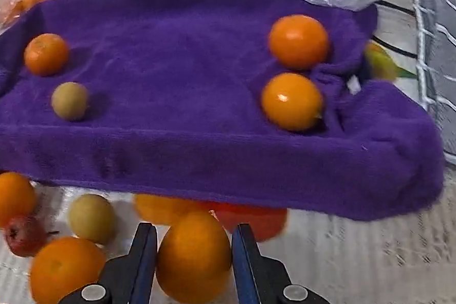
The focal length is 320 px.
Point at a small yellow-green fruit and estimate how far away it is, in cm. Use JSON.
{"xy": [92, 218], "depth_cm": 14.5}
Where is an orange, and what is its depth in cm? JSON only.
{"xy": [72, 263], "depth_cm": 12.1}
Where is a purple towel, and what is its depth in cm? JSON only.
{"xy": [175, 65], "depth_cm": 23.7}
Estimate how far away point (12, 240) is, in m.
0.142
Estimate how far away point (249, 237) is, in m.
0.104
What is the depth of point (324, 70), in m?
0.193
